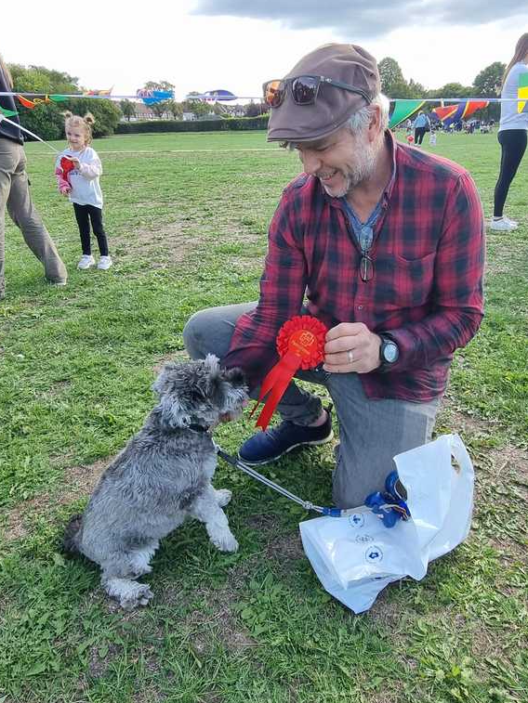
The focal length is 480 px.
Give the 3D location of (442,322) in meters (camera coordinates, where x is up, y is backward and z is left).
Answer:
(0.16, -2.63, -1.00)

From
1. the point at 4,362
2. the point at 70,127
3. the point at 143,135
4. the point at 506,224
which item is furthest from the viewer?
the point at 143,135

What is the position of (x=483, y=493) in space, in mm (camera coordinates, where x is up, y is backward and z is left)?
(-949, -3141, -1469)

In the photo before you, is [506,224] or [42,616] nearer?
[42,616]

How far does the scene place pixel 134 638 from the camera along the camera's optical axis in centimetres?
242

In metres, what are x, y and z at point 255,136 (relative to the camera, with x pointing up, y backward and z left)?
(18.65, -41.33, 0.76)

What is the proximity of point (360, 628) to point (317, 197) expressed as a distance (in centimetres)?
232

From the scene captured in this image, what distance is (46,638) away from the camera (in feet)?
7.98

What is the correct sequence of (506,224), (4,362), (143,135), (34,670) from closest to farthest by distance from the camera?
(34,670) → (4,362) → (506,224) → (143,135)

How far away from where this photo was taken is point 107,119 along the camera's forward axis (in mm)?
48089

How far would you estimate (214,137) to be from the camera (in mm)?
42655

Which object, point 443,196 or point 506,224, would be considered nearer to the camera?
point 443,196

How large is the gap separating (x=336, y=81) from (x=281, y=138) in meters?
0.34

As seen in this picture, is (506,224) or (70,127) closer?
(70,127)

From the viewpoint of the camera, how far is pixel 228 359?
3.06 meters

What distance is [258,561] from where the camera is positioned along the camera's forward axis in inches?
110

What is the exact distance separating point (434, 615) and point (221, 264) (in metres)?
5.69

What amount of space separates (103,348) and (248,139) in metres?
36.1

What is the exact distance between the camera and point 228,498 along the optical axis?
315 centimetres

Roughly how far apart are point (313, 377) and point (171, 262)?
4.80 metres

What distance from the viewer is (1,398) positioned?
4235mm

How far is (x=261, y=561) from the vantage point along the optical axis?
9.13 feet

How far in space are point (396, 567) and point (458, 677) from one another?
52cm
